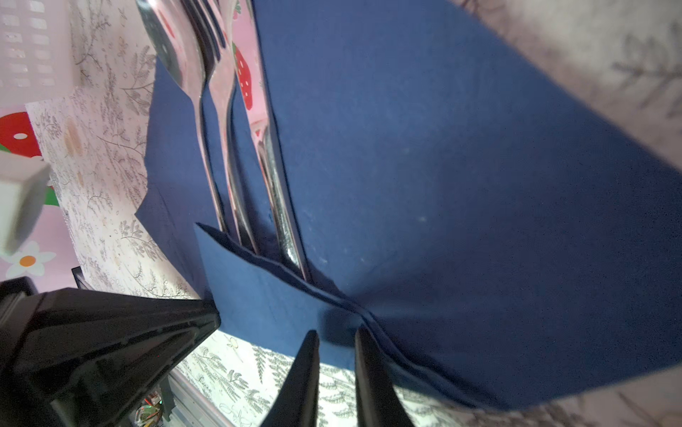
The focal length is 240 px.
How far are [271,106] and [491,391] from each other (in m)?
0.114

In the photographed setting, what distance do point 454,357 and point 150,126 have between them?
0.646 ft

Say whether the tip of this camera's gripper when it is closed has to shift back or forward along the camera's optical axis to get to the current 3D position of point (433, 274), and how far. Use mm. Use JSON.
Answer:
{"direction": "back", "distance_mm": 22}

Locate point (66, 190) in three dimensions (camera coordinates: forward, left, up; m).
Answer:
(0.358, 0.406, 0.024)

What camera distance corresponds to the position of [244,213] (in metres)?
0.114

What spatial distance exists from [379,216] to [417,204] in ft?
0.041

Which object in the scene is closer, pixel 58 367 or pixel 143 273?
pixel 58 367

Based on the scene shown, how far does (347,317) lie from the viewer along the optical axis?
92 millimetres

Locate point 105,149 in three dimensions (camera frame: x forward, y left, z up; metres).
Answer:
(0.220, 0.214, 0.050)

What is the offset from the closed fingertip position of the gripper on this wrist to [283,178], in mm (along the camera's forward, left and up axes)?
(3, 21, 62)

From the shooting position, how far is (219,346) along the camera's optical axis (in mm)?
180

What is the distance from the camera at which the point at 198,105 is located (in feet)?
0.381

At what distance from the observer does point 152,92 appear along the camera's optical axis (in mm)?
141

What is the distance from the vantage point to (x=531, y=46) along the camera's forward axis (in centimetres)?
5.1

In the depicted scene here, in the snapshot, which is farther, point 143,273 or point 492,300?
point 143,273

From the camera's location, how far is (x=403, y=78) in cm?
6.4

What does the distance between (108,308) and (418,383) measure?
15.7 cm

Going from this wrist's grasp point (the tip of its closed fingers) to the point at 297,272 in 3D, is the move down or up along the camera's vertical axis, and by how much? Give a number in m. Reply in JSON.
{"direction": "up", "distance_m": 0.025}

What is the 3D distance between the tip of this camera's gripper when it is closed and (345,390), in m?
0.034

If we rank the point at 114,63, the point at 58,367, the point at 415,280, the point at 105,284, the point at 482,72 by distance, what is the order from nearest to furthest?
the point at 482,72 → the point at 415,280 → the point at 58,367 → the point at 114,63 → the point at 105,284

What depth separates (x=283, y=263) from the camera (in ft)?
0.354

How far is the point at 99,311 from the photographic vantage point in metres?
0.125

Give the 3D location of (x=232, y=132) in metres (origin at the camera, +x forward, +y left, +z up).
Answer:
(0.108, 0.047, 0.032)

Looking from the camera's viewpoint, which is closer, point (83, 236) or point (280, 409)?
point (280, 409)

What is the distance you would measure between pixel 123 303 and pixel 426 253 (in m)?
0.163

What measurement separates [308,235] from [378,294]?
0.113ft

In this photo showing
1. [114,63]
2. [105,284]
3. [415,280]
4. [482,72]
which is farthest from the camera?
[105,284]
